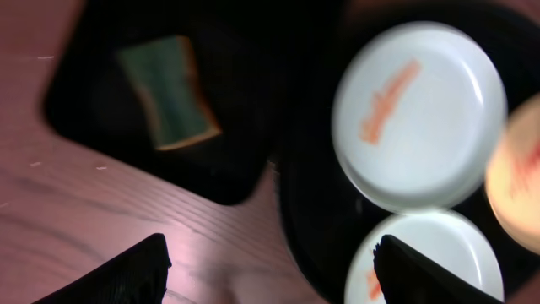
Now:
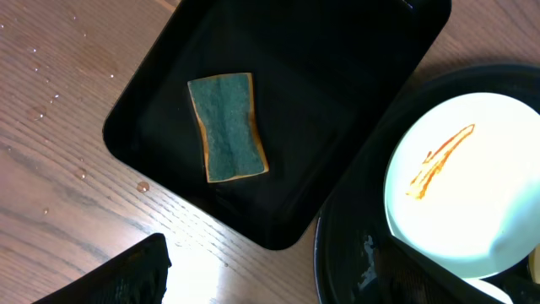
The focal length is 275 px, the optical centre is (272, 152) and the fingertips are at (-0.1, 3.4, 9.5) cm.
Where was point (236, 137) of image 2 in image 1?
[179, 102]
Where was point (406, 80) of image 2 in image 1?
[337, 25]
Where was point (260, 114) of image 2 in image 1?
[204, 78]
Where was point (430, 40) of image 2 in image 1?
out of view
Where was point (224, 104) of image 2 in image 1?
[162, 70]
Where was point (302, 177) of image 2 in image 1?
[254, 135]
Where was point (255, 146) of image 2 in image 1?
[201, 109]
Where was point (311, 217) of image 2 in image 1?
[261, 167]
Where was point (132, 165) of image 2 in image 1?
[81, 142]
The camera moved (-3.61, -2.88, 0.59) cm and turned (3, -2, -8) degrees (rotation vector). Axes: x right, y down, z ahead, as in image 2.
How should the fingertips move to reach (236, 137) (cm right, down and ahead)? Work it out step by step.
In image 1: (179, 102)
Lens distortion: small
Without the rotation = (179, 102) rotated by (-3, 2, 8) degrees = (197, 106)
Parallax in x = 197 - 236 = -39 px
Pixels from centre = 197 - 272 = -75 px
Depth = (focal length * move right - pixels from centre * move ahead) / parallax = (275 * (-3.61) - (-75) * 0.59) / (-39) = (-992.75 - (-44.25)) / (-39) = -948.5 / (-39) = 24.3 cm
Right of the camera = (x - centre x) * depth / focal length = (236 - 272) * 24.3 / 275 = -3.2 cm
Down from the camera = (y - centre y) * depth / focal length = (137 - 152) * 24.3 / 275 = -1.3 cm
From the fingertips = (right, down, depth) - fingertips = (-3.2, -1.3, 24.3) - (-0.1, 3.4, 9.5) = (-3.1, -4.7, 14.8) cm
Between the fingers? no
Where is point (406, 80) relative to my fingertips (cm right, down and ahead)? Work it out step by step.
In image 1: (337, 25)
Lens distortion: small
Without the rotation = (337, 25) rotated by (-3, 2, 8) degrees = (362, 52)
Parallax in x = 362 - 406 = -44 px
Pixels from centre = 362 - 272 = 90 px
Depth = (focal length * move right - pixels from centre * move ahead) / parallax = (275 * (-3.61) - 90 * 0.59) / (-44) = (-992.75 - 53.1) / (-44) = -1045.85 / (-44) = 23.8 cm
Right of the camera = (x - centre x) * depth / focal length = (406 - 272) * 23.8 / 275 = 11.6 cm
Down from the camera = (y - centre y) * depth / focal length = (80 - 152) * 23.8 / 275 = -6.2 cm
From the fingertips = (right, down, depth) - fingertips = (11.6, -6.2, 23.8) - (-0.1, 3.4, 9.5) = (11.7, -9.6, 14.3) cm
Between the fingers? no
